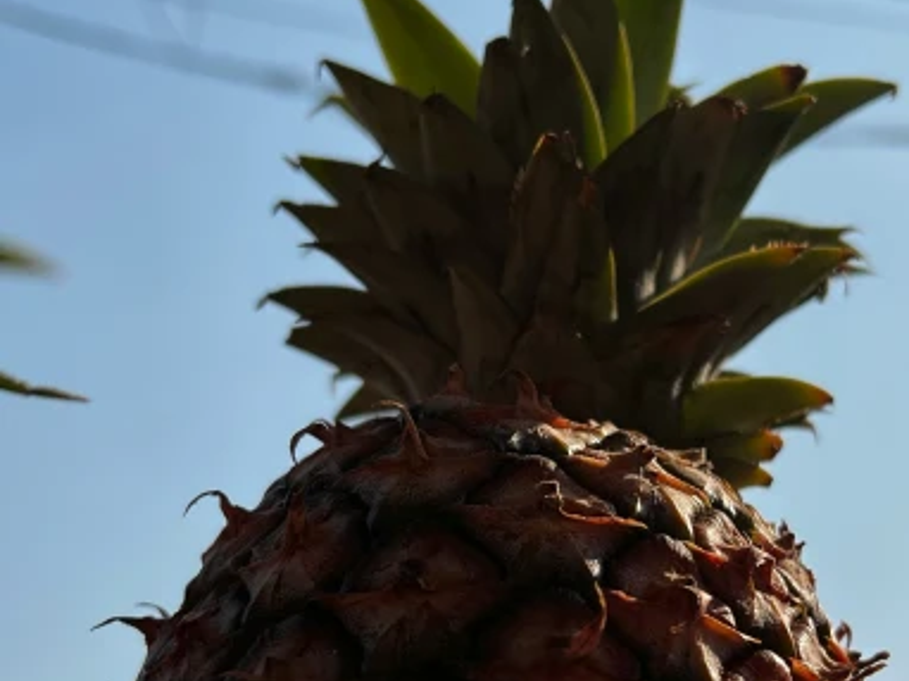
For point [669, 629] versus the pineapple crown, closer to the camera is point [669, 629].
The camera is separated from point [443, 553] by 0.292 metres.
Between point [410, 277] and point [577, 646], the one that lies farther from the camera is point [410, 277].
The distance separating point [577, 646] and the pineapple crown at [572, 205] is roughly 0.095 metres.
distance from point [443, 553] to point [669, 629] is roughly 0.031 metres
